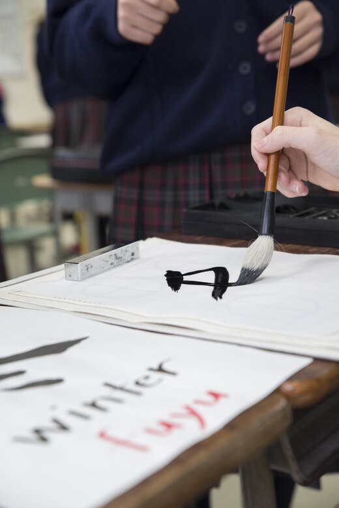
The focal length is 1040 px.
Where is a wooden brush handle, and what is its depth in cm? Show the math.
Pixel: (280, 97)
Opposite edges: (270, 189), (289, 15)
Apparent size = √((289 - 270)² + (189 - 15)²) = 175 px
Actual size ≈ 16.5 cm
Distance = focal length × actual size / apparent size = 1040 × 16.5 / 175 = 98.1 cm
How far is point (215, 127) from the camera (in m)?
1.321
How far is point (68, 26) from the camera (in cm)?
133.7
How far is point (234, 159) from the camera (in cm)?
137.8
